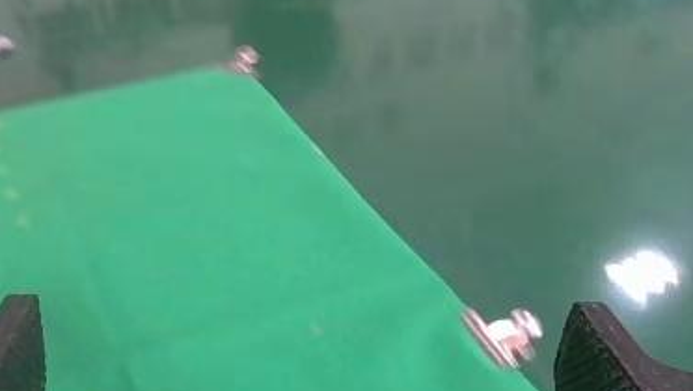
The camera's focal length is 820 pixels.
delta depth the point at (168, 190) vs the point at (496, 336)? Tell me briefly. -> By about 215 mm.
delta depth the point at (15, 177) vs the point at (146, 274)? Tell me briefly. -> By about 158 mm.
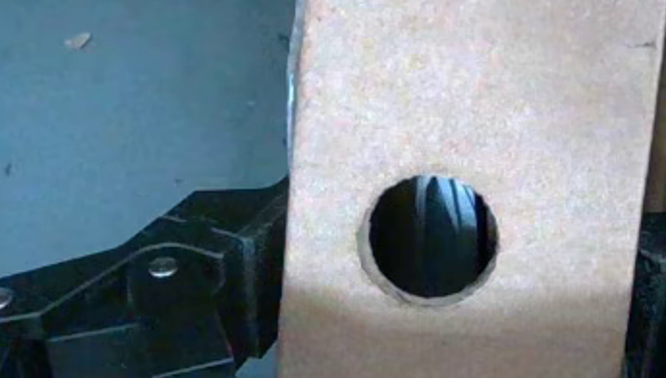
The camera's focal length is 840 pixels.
delta depth the point at (134, 137) vs the point at (329, 357)? Tell me briefly. -> By about 129 mm.
delta depth the point at (155, 58) vs the point at (439, 85)? Tell me briefly. -> By about 130 mm.
